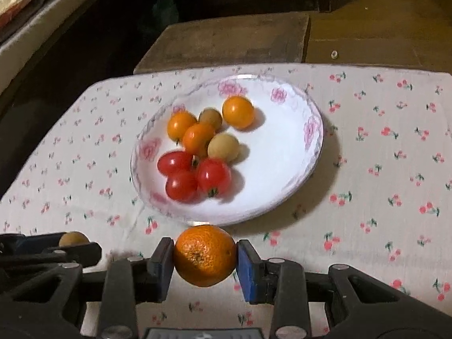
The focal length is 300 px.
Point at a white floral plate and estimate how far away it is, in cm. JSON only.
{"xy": [283, 142], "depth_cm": 27.6}
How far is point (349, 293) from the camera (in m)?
0.069
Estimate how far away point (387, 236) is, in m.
0.197
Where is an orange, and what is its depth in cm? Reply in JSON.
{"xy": [205, 255], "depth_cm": 13.0}
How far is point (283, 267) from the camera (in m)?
0.092
